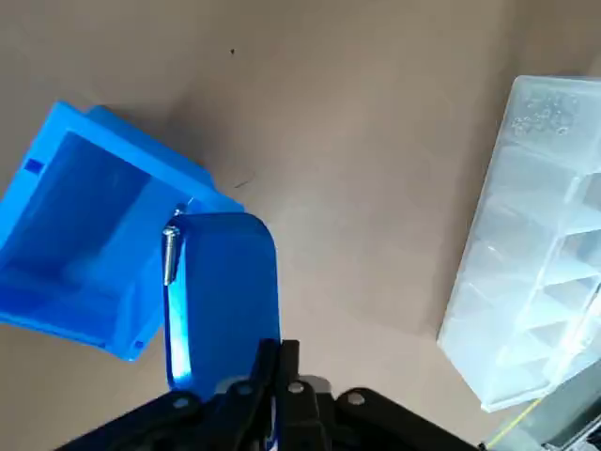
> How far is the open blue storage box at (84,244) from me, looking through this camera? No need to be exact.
28 cm
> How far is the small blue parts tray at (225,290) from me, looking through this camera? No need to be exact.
17 cm
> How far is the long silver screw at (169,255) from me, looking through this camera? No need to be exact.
17 cm
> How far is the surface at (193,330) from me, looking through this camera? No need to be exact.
17 cm
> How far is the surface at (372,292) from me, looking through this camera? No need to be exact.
41 cm
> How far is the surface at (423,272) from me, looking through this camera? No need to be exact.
42 cm
